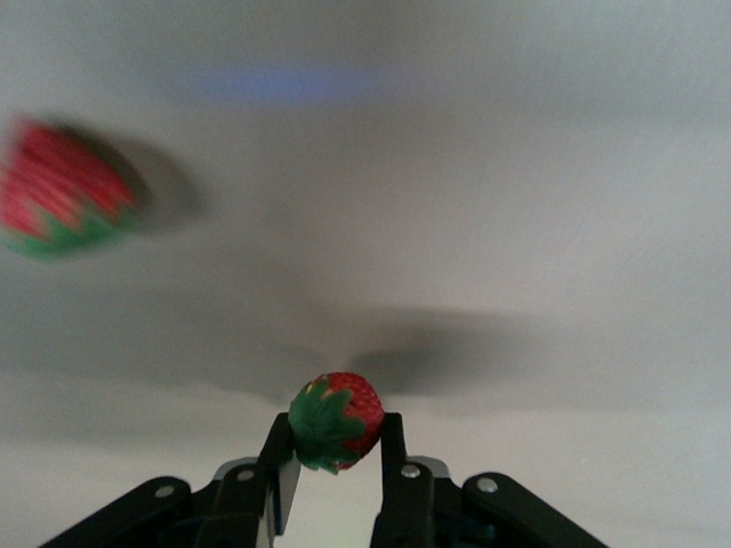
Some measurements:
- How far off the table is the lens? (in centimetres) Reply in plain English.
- The camera is at 12.0 cm.
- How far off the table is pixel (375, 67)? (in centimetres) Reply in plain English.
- It's 0.0 cm up.
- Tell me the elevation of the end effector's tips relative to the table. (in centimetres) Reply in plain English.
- The drop is 2.2 cm.
